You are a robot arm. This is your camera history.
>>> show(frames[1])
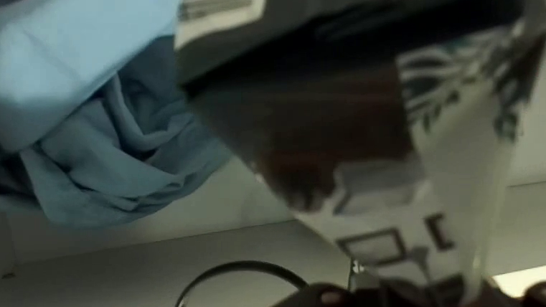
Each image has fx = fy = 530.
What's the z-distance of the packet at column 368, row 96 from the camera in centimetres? 7.2 cm.
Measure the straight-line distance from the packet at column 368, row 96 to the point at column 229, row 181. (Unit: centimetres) 47.2 cm.
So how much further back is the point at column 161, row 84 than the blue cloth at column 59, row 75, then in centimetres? 7.5 cm.
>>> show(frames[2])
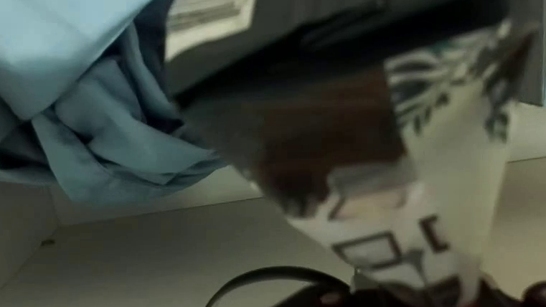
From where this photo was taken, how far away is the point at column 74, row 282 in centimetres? 35.8 cm.
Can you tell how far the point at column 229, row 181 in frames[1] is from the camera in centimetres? 53.9 cm.
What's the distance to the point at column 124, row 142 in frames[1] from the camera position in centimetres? 33.8 cm.
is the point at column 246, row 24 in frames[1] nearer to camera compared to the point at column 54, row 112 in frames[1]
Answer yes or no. Yes.
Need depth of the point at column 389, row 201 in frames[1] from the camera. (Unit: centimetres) 7.8 cm.
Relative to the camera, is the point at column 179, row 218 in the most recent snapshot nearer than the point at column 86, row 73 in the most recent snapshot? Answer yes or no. No.
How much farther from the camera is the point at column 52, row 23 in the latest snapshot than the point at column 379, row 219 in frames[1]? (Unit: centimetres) 14.8 cm.
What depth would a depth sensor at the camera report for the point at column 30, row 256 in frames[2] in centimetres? 41.6 cm.
